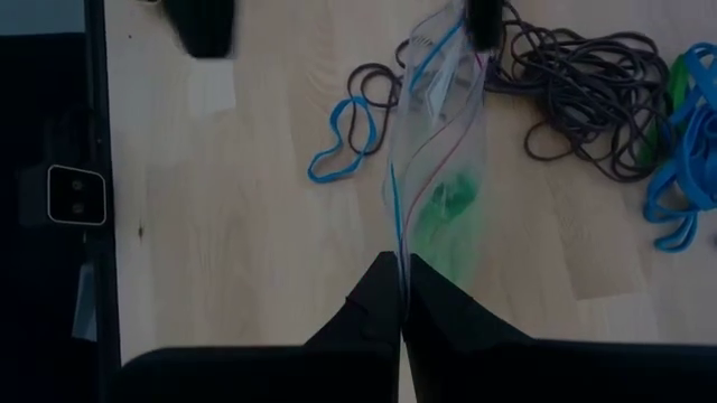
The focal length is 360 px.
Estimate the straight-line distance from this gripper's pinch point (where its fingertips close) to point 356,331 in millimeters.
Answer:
50

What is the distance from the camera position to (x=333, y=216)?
26.7 centimetres

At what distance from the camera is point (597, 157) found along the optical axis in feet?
0.785

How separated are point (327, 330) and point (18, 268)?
379 millimetres

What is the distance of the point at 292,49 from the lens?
289 mm

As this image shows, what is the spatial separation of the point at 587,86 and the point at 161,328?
350 mm

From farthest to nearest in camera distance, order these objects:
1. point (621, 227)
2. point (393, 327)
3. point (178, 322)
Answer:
point (178, 322) > point (621, 227) > point (393, 327)

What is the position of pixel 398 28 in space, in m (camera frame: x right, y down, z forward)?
(0.029, -0.134, 0.276)

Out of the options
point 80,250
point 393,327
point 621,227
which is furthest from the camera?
point 80,250

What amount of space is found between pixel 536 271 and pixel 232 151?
0.782 ft

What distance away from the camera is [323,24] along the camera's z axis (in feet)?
0.944

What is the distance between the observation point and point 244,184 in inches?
11.09

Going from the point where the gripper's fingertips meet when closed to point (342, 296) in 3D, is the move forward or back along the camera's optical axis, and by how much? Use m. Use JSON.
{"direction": "forward", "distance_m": 0.149}

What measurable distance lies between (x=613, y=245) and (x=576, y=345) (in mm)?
244

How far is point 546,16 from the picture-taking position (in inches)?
10.18

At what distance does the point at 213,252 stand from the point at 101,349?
12.1 cm

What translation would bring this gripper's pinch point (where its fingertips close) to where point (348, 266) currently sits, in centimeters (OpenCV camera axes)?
(-1.9, 2.6, 15.1)

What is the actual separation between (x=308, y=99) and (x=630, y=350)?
0.897 feet

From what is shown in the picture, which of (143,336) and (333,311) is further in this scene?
(143,336)

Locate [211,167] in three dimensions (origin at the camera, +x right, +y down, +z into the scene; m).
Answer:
(-0.119, -0.029, 0.289)

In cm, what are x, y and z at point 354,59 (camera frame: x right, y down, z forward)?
(-0.5, -11.1, 27.9)

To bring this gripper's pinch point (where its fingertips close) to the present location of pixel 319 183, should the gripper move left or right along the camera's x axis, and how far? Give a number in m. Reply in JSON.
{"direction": "left", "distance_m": 0.041}

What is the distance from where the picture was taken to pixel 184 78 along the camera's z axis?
0.997ft

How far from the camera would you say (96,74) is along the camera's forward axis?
32.0cm

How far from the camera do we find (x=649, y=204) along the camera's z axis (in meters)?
0.223

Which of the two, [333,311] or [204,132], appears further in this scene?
[204,132]

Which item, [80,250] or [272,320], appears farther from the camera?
[80,250]
